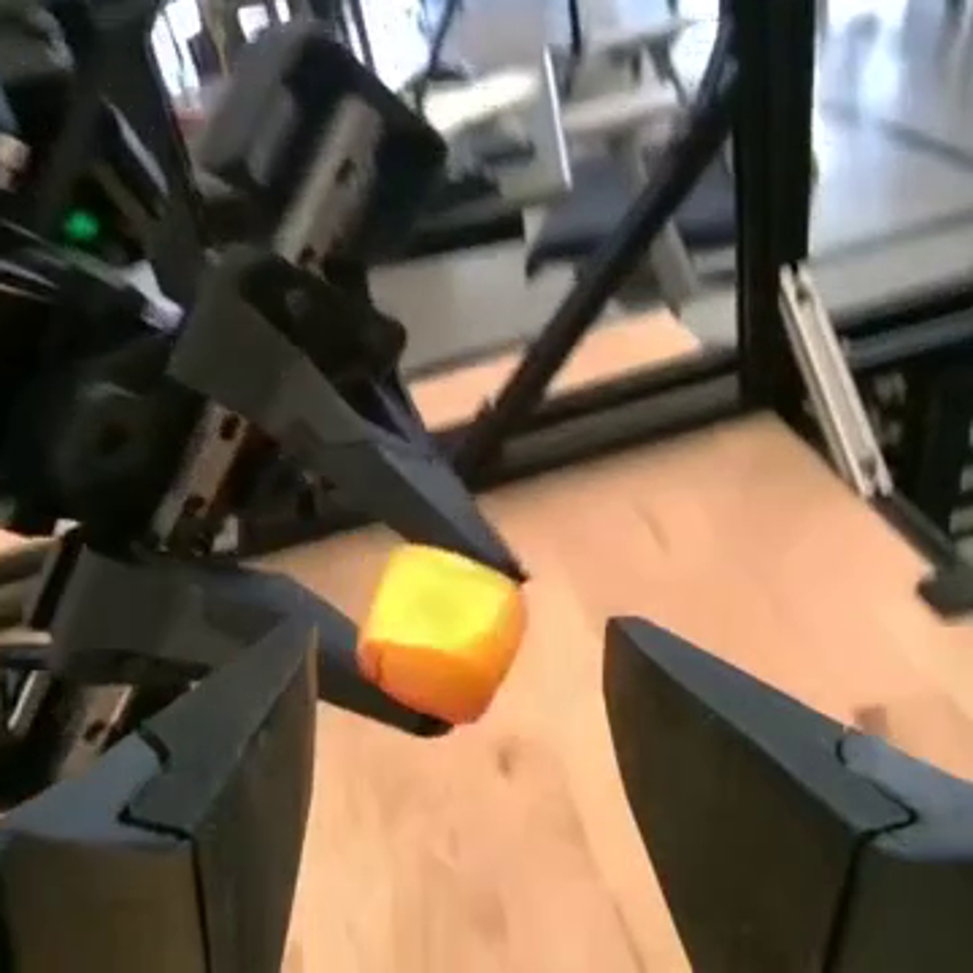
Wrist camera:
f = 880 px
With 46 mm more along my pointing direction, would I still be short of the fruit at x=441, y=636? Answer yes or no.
No.
